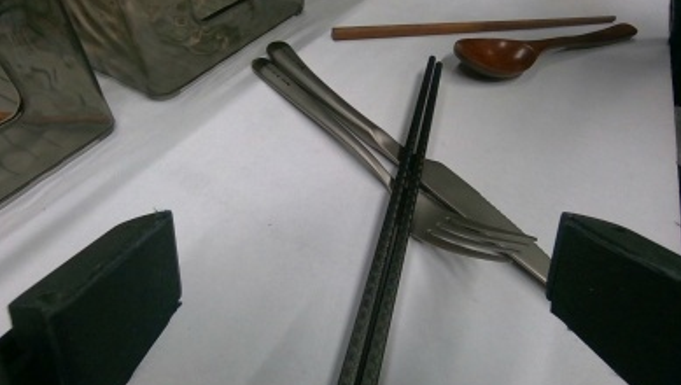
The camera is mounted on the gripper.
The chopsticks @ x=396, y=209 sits 17.0 cm from the camera.
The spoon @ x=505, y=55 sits 25.0 cm from the camera.
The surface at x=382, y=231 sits 16.3 cm from the camera.
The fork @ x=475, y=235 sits 16.3 cm from the camera.
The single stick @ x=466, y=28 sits 29.8 cm from the camera.
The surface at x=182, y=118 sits 20.5 cm from the camera.
